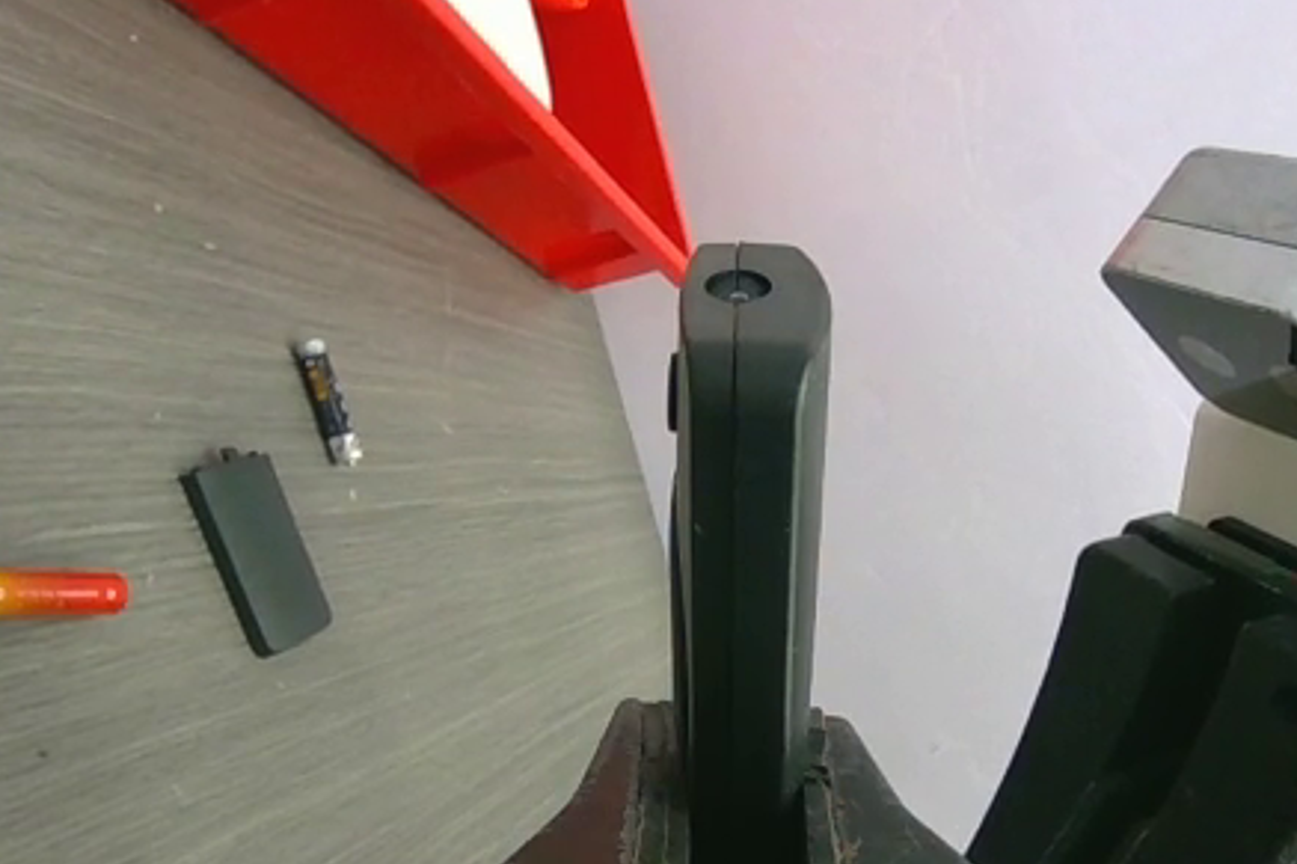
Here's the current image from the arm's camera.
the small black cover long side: 6 cm
